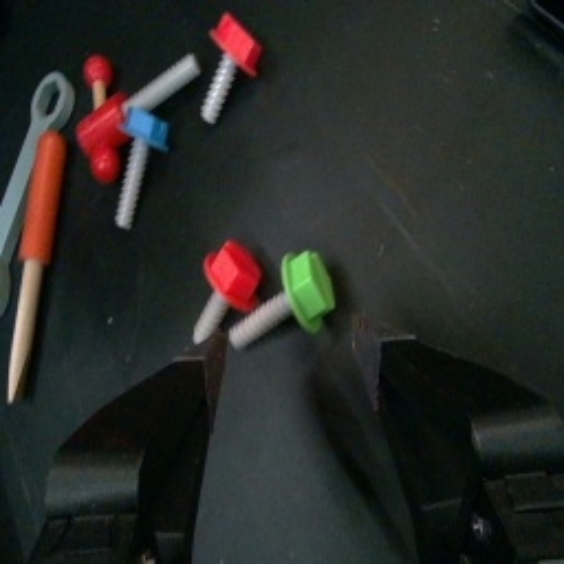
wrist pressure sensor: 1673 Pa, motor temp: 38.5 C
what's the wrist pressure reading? The wrist pressure sensor reads 1673 Pa.
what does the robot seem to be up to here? It looks like it's lining up to pick up one of the toy screws in front of the open jaws, probably the green or the nearer red one.
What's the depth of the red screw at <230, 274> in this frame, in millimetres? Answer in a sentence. From the look of it, the red screw at <230, 274> is 178 mm from the camera.
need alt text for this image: Black gripper jaws near colourful toy screws and tools on a dark surface.
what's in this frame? Several toy screws with red, blue and green heads lie on a dark surface, with a grey wrench-like tool, an orange-handled pointed tool and a red piece with a grey rod at the left, and black gripper jaws at the bottom.
